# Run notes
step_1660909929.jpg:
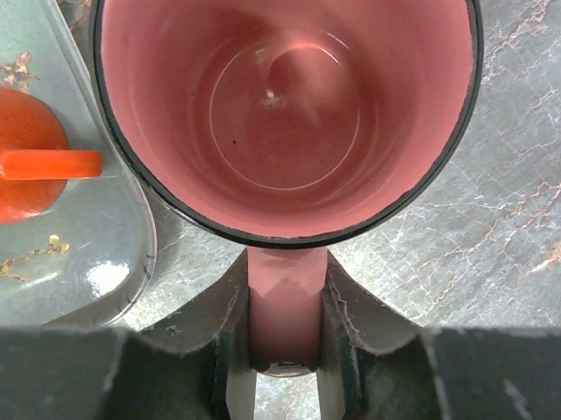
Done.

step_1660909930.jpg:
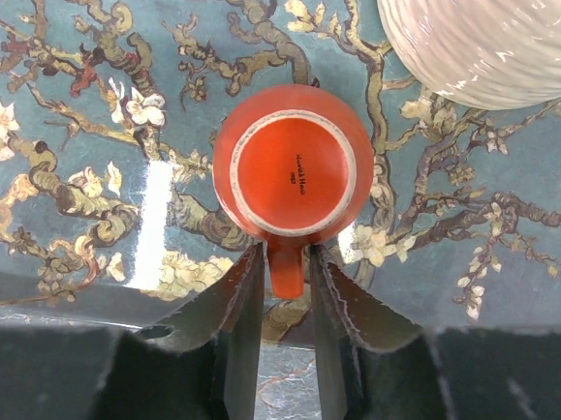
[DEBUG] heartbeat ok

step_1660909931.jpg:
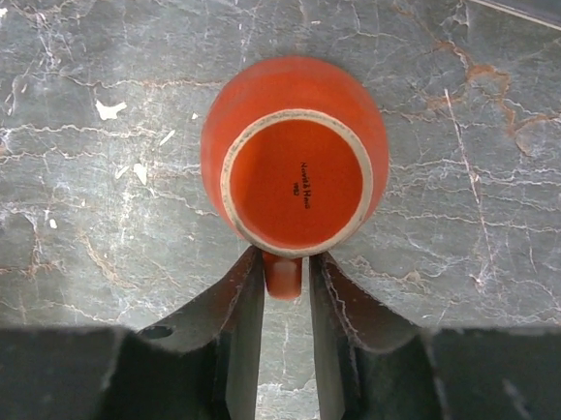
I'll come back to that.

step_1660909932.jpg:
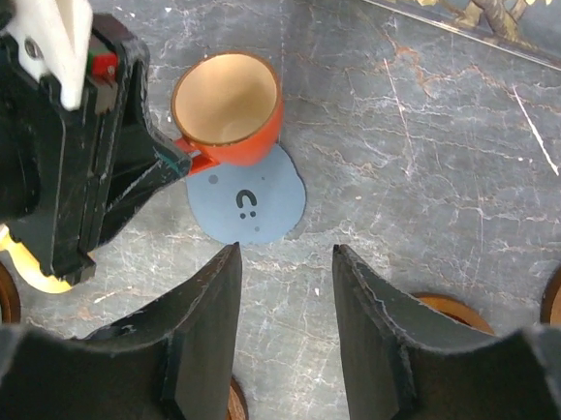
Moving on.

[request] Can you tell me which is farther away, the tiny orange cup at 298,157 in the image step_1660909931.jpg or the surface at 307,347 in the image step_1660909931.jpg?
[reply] The surface at 307,347 in the image step_1660909931.jpg, it's more distant.
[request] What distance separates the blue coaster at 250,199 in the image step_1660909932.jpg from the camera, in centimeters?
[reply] I'd estimate 30.4cm.
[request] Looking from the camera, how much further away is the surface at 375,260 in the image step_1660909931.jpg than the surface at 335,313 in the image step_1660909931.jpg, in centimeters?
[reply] The surface at 375,260 in the image step_1660909931.jpg is farther by 8.5cm.
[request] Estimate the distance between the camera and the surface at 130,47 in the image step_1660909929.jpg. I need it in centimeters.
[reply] Somewhere near 9.4cm.
